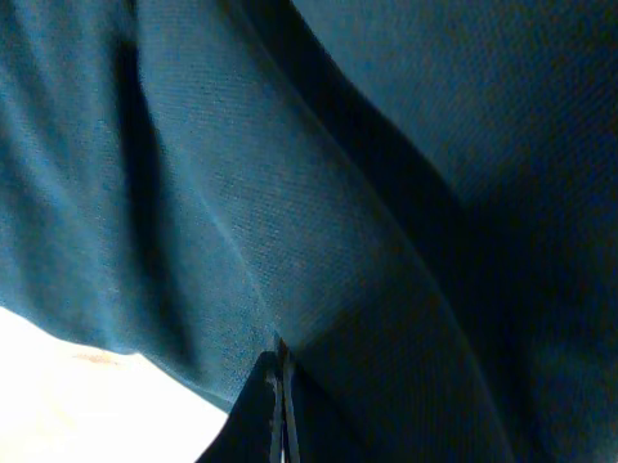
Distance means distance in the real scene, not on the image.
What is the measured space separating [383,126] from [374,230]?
0.083ft

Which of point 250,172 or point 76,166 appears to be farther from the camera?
point 76,166

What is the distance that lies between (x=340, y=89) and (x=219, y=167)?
3.7cm

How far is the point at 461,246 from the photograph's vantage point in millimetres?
98

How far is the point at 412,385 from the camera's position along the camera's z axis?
0.300 feet

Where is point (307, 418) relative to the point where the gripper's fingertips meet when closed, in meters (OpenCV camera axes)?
(0.007, -0.005, -0.028)

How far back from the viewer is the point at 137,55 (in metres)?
0.127

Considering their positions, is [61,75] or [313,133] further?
[61,75]

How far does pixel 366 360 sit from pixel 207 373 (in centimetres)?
7.2

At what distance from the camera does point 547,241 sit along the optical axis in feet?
0.300

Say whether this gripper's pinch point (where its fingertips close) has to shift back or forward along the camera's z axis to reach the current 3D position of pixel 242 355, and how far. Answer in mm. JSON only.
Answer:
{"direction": "forward", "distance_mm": 38}

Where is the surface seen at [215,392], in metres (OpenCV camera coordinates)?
(-0.032, 0.056, 0.143)

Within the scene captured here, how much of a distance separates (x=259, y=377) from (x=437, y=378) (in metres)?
0.039

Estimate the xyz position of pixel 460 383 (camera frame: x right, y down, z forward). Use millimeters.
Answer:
(33, 33, 92)

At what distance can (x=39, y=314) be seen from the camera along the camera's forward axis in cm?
18.7

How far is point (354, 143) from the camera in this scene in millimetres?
100

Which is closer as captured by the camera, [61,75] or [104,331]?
[61,75]

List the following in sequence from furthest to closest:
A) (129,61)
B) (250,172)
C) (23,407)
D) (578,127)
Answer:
(23,407), (129,61), (250,172), (578,127)

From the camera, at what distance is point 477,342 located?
9.7 cm

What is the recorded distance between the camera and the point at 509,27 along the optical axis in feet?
0.273

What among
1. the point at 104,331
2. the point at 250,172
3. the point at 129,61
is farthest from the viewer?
the point at 104,331

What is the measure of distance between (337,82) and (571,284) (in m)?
0.068

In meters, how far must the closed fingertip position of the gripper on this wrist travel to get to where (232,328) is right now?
0.043

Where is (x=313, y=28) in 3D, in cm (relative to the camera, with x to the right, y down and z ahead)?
(0.1, -5.0, 10.2)

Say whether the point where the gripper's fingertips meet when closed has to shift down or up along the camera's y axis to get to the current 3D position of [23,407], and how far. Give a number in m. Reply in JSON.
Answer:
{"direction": "down", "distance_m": 0.084}

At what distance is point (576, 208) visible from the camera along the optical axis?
0.087 metres
